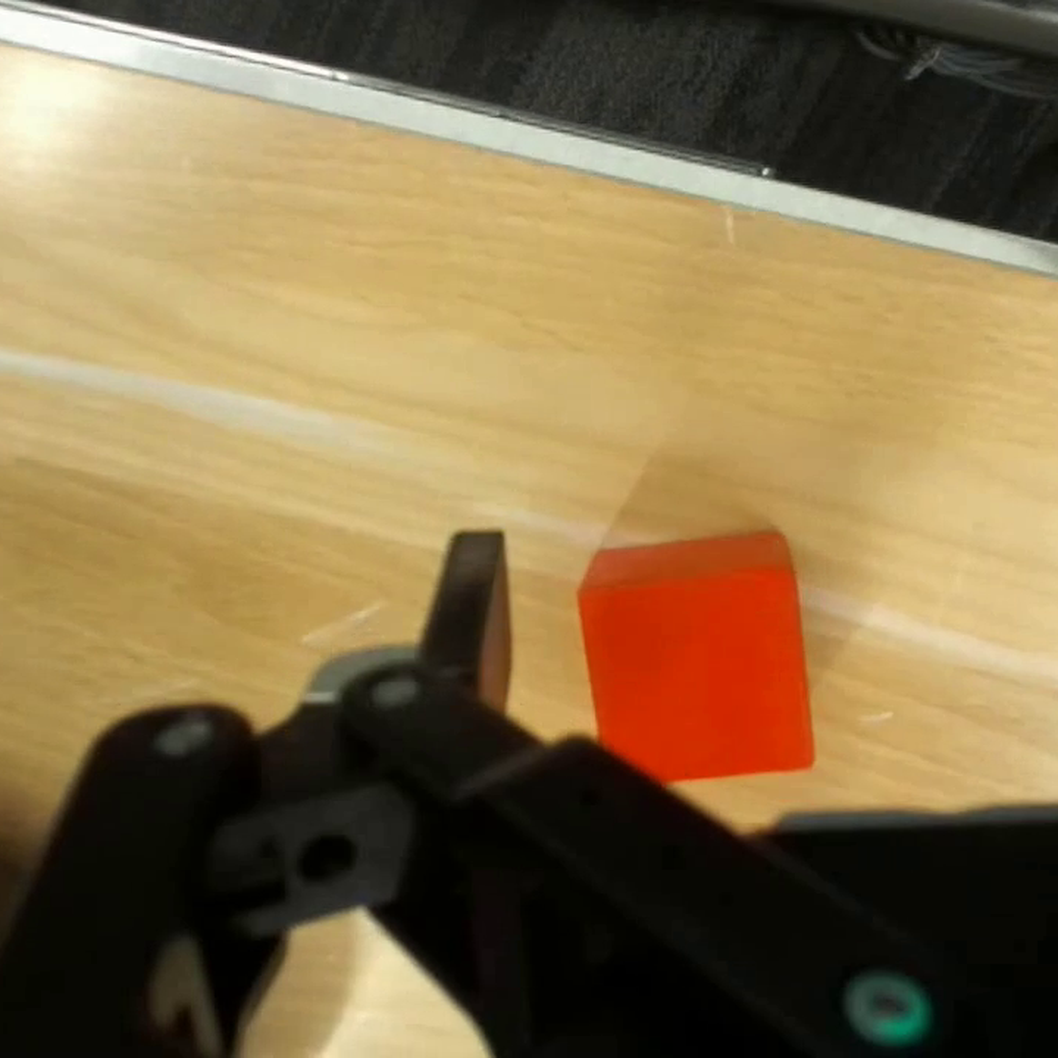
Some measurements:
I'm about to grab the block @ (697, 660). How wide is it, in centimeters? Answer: 3.9 cm
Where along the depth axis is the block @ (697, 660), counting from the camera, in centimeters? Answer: 19.5 cm
